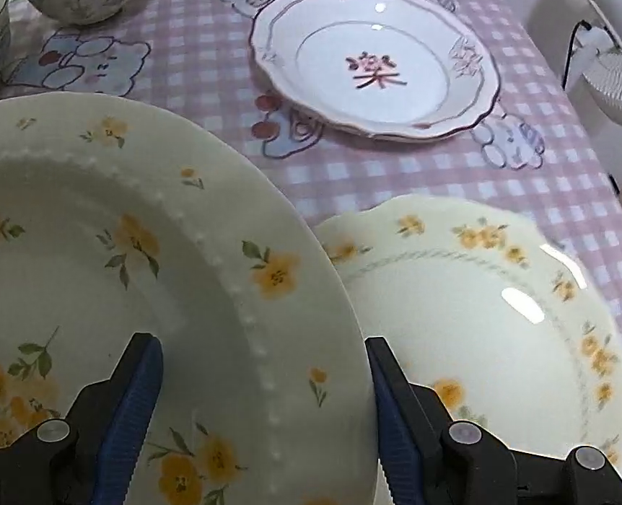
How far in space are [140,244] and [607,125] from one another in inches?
47.43

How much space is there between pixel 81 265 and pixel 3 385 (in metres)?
0.051

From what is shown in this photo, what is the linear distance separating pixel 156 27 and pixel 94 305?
0.955 feet

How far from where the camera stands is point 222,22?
330 mm

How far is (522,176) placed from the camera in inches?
11.26

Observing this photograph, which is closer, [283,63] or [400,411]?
[400,411]

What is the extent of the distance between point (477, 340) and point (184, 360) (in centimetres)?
16.0

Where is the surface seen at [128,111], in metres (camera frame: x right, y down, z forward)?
(-0.054, -0.042, 0.121)

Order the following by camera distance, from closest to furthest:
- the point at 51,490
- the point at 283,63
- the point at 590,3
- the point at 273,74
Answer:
the point at 51,490 < the point at 273,74 < the point at 283,63 < the point at 590,3

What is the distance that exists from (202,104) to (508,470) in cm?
28.2

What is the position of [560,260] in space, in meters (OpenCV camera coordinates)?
(0.139, 0.006, 0.220)

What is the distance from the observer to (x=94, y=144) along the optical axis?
0.382 feet

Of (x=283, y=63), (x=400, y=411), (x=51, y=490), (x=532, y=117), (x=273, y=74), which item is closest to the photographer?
(x=51, y=490)

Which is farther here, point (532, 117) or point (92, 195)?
point (532, 117)

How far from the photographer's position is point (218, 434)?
10.7 centimetres

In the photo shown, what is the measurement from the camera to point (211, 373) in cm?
11.1

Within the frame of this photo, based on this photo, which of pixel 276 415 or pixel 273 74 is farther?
pixel 273 74

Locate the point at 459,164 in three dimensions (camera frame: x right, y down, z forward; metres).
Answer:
(0.100, -0.057, 0.283)

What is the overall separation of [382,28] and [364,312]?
24.3cm

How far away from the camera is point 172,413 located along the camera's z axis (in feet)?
0.380

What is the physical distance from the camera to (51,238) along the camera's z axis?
0.125m

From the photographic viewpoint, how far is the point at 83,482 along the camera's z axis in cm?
6.4

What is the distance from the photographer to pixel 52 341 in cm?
12.2
